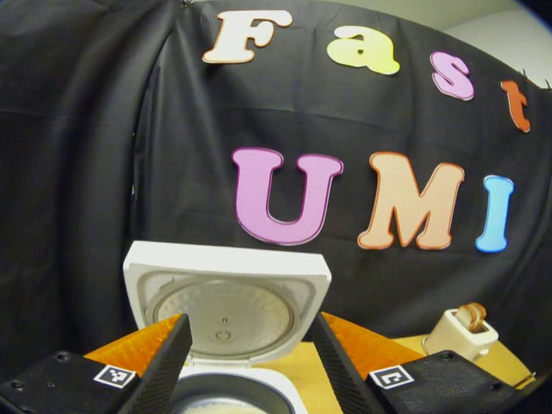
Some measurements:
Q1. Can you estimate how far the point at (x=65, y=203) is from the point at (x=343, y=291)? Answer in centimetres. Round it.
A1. 79 cm.

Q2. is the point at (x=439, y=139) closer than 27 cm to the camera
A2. No.

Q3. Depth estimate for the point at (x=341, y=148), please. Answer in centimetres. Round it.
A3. 62 cm.

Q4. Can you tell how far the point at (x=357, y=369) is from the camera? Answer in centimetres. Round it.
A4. 8 cm.

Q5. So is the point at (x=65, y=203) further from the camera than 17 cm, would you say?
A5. Yes.

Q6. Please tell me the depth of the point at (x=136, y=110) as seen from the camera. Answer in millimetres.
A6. 554 mm.

